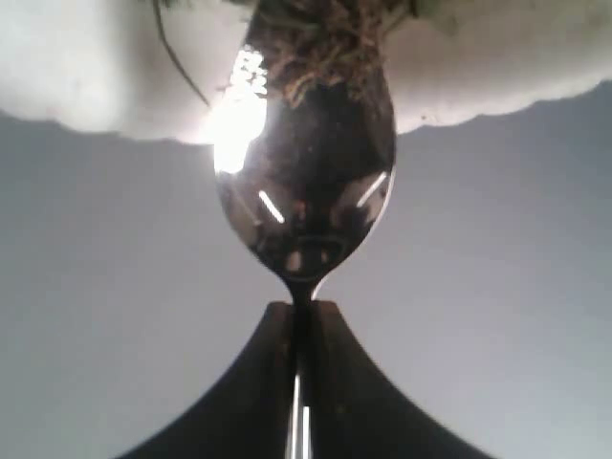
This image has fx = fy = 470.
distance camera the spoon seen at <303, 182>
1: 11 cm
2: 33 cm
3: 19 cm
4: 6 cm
1: 11 cm
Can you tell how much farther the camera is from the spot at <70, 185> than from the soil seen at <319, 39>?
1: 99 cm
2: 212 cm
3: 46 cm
3: 46 cm
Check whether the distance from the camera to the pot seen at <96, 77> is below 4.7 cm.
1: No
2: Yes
1: No
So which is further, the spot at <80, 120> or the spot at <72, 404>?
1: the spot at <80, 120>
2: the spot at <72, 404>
2: the spot at <72, 404>
